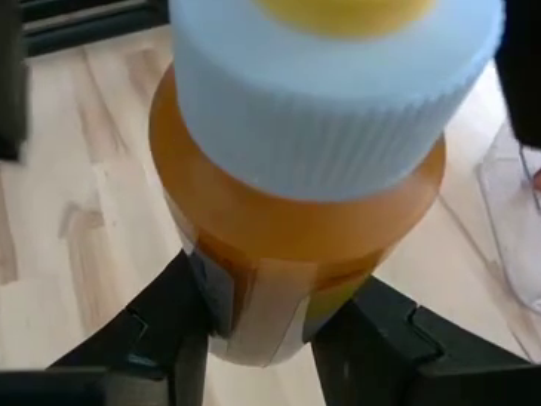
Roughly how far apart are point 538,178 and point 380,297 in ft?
1.379

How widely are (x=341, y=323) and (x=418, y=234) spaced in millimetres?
339

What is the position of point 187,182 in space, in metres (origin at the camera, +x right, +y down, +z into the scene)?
(-0.009, -0.002, 0.054)

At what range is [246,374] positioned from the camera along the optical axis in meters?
0.343

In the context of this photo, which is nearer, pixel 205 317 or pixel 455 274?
pixel 205 317

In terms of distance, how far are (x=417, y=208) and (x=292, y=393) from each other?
31.3cm

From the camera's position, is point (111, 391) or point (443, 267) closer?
point (111, 391)

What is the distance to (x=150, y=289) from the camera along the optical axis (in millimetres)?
82

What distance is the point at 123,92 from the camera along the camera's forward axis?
45.7cm

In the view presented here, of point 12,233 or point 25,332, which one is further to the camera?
point 12,233

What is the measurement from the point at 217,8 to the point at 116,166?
0.400 m

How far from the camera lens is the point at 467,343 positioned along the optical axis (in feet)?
0.229

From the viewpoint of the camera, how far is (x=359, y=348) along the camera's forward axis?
0.266 ft

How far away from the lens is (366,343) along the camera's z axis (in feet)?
0.257

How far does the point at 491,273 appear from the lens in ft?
1.310

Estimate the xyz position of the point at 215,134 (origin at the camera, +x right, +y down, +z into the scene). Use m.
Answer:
(-0.005, -0.007, 0.046)

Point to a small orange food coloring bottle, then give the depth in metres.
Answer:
(304,180), 0.047 metres

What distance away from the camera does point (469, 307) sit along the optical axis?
1.260 ft
